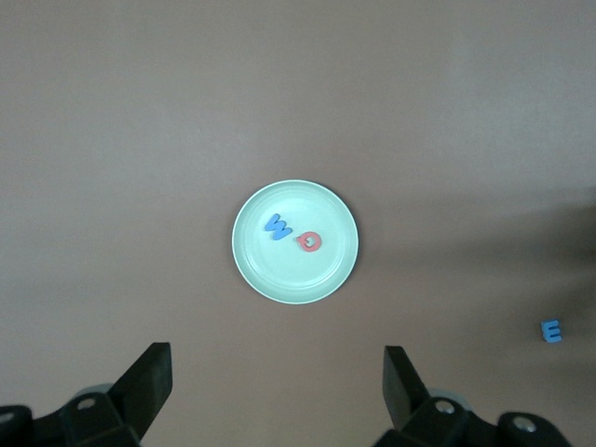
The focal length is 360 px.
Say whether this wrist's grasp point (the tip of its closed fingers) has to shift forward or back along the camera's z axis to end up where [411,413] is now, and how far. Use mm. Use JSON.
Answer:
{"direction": "back", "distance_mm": 51}

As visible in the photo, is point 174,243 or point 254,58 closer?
point 254,58

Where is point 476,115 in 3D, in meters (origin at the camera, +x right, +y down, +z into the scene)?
(0.272, -0.173, 0.555)

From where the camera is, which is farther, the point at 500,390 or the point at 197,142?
the point at 500,390

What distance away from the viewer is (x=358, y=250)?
59.6cm

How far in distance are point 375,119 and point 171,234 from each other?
38.3 centimetres

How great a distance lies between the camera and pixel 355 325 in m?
0.616

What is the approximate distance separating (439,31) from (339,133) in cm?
21.1

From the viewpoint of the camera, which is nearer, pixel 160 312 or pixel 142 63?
pixel 142 63

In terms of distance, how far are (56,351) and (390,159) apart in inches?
26.78

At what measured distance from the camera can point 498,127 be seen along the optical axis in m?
0.556

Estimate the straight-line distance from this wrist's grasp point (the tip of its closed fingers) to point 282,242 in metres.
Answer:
0.431

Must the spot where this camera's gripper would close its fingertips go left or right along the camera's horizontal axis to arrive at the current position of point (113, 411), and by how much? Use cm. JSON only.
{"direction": "left", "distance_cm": 4.3}

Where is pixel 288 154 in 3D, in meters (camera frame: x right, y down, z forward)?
(-0.020, -0.118, 0.579)

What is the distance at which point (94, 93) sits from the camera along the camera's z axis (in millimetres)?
579

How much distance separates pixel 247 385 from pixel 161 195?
14.37 inches

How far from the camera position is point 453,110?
1.823 feet

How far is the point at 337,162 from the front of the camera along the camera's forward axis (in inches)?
22.70

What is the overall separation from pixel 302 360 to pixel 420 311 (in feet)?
0.724

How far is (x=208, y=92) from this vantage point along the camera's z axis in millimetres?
570

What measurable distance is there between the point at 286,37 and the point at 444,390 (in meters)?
0.643

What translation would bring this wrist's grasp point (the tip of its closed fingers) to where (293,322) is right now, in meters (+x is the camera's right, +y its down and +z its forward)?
(-0.002, 0.101, 0.457)

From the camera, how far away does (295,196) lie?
0.578m

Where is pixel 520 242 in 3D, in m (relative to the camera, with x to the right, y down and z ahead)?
(0.355, 0.024, 0.581)

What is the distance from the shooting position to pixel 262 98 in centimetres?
56.8
